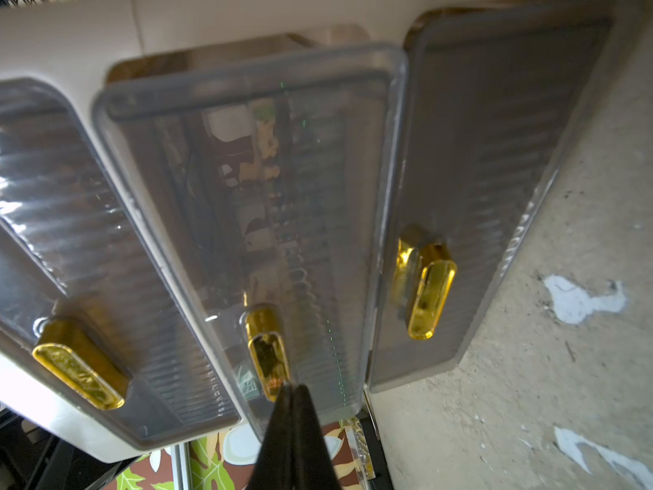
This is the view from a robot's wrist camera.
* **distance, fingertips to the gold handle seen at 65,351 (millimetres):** 79
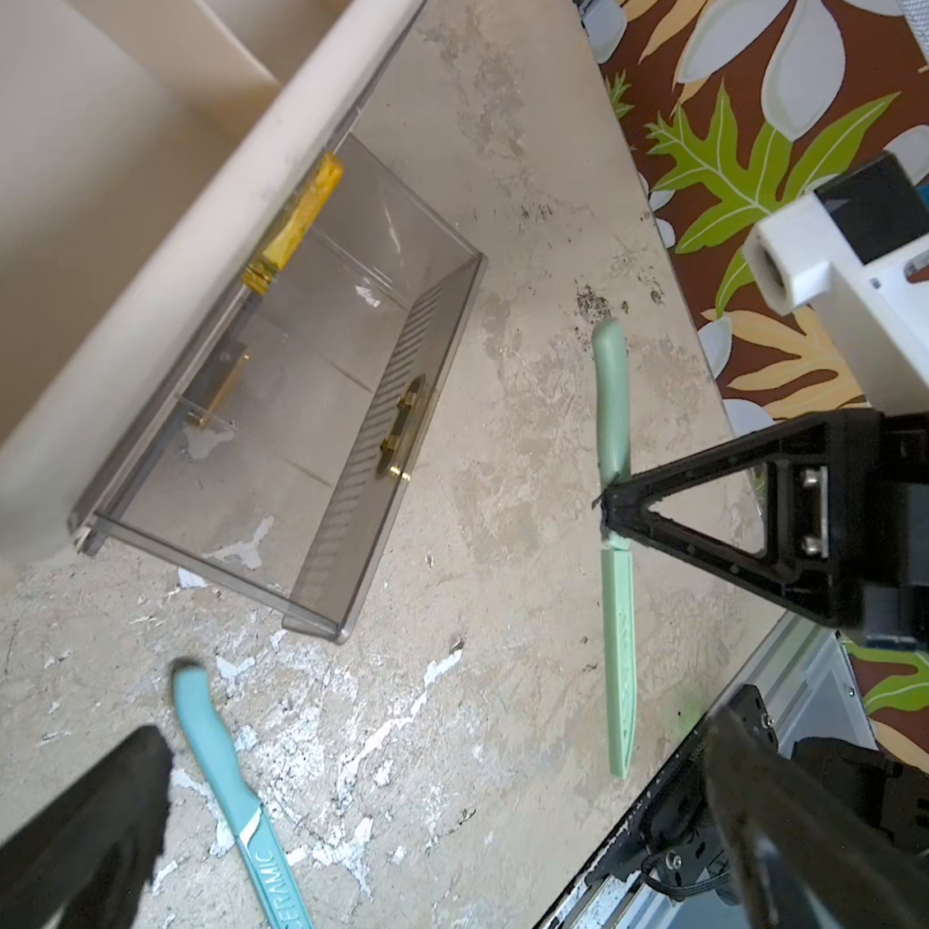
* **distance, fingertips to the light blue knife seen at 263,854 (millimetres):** 279
